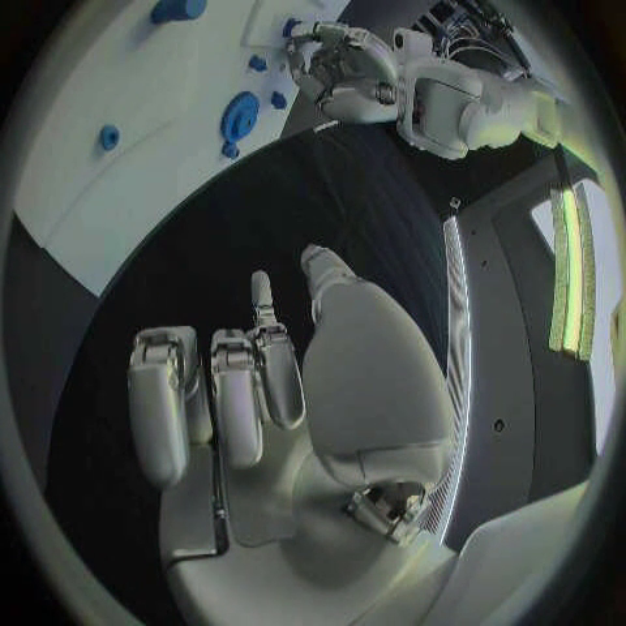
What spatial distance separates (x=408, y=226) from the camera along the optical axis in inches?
52.83

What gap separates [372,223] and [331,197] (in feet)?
1.075

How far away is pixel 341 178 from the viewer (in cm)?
95.5

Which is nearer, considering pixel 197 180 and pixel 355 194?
pixel 197 180

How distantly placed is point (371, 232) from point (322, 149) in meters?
0.523

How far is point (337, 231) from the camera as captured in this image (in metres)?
0.842

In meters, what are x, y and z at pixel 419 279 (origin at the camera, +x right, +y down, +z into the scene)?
(0.900, -0.215, 1.251)

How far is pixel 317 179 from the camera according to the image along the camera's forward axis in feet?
2.737

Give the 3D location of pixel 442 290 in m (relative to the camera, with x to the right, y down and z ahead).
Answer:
(1.415, -0.192, 1.528)

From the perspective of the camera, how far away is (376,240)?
1016mm

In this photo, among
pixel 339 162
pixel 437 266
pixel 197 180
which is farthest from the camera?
pixel 437 266

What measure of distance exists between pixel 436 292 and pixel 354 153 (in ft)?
4.039

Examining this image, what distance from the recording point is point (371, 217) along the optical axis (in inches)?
40.82

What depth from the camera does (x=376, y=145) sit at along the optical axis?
4.644 ft

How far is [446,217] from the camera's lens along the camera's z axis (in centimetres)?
212.6

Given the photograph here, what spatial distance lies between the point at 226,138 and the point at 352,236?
0.824 meters

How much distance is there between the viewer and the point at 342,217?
0.883 m

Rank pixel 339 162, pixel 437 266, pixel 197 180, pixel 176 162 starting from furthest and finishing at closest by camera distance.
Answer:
pixel 437 266 > pixel 339 162 > pixel 197 180 > pixel 176 162

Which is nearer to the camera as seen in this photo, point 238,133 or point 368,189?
point 238,133

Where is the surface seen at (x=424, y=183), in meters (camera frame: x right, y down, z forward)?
(1.726, -1.541, 2.004)

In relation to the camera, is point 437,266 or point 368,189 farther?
point 437,266

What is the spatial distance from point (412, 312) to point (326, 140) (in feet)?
3.655

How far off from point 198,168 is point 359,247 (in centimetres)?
86.2
